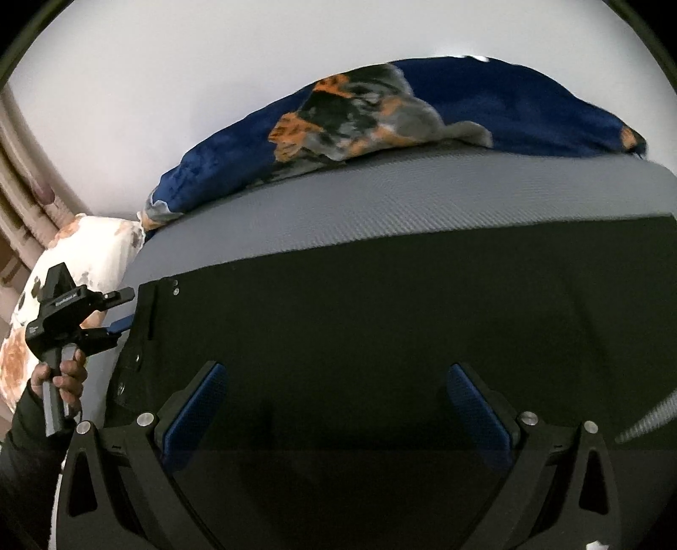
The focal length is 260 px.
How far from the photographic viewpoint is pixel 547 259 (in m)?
0.160

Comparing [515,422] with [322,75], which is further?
[322,75]

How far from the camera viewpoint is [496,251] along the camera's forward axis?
0.597 ft

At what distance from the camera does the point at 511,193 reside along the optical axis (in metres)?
0.215

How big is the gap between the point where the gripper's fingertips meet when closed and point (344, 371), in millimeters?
45

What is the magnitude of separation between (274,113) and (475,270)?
1.031ft

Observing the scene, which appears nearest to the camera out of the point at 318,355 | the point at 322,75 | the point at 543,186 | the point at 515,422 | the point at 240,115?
the point at 515,422

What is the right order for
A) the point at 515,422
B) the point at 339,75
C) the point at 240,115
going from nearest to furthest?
the point at 515,422 → the point at 339,75 → the point at 240,115

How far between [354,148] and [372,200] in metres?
0.091

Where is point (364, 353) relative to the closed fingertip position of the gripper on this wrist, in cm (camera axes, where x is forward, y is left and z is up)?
(4.3, -1.7, -0.9)

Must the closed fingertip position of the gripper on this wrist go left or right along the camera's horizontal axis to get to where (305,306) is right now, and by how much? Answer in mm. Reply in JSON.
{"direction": "left", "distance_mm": 28}

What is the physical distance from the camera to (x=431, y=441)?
0.412ft

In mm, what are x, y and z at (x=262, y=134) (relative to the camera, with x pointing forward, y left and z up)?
(305, 104, 209)

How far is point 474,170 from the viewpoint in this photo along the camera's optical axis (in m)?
0.251

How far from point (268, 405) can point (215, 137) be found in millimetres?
385

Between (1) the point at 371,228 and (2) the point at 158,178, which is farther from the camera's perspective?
(2) the point at 158,178

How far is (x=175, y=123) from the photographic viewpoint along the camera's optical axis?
37.4cm

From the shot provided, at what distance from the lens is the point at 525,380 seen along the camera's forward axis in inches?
4.83

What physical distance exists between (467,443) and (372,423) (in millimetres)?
60

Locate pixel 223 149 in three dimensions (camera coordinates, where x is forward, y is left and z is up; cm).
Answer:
(32.7, 17.2, 20.6)

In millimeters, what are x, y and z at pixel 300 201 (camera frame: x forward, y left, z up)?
(318, 48, 107)

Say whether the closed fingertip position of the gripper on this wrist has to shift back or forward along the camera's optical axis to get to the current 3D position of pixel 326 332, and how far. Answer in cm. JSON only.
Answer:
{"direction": "forward", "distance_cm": 6.2}

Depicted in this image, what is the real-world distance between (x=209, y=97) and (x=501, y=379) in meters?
0.554

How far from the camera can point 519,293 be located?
15.6 centimetres

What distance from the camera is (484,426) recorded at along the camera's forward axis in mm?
73

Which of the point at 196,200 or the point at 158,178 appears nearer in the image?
the point at 196,200

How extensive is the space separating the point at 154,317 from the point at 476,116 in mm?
458
